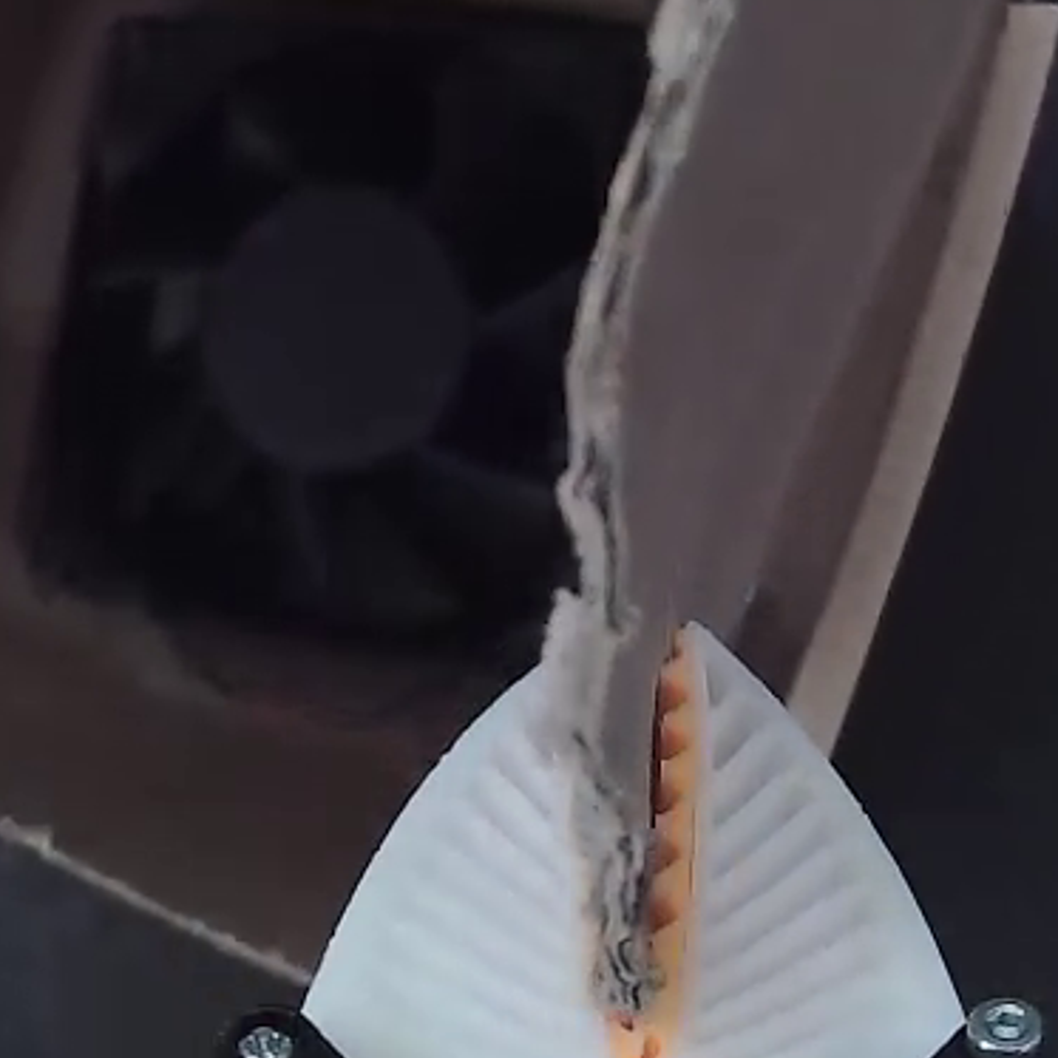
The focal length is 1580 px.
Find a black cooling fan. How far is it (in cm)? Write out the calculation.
Location: (333, 327)
Edge pixels: (282, 627), (377, 21)
Size in the image = sqrt((377 - 282)^2 + (627 - 21)^2) = 613 px
Physical size ≈ 9.6 cm
Distance from the camera = focal length * physical size / size in the image = 1580 * 9.6 / 613 = 24.7 cm
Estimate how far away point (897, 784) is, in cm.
24.7
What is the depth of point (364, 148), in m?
0.228
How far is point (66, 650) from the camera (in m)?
0.257
